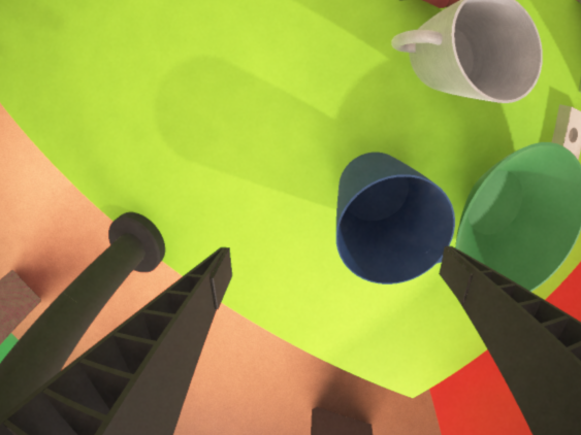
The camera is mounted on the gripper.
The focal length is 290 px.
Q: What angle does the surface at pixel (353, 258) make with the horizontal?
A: 86 degrees
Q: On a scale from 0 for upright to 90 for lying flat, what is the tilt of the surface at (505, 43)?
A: 1 degree
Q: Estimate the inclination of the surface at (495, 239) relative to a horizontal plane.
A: 55 degrees
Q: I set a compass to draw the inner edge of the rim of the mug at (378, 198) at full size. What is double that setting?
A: 9.6 cm
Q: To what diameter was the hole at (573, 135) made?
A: 2.1 cm
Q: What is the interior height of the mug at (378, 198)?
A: 10.6 cm
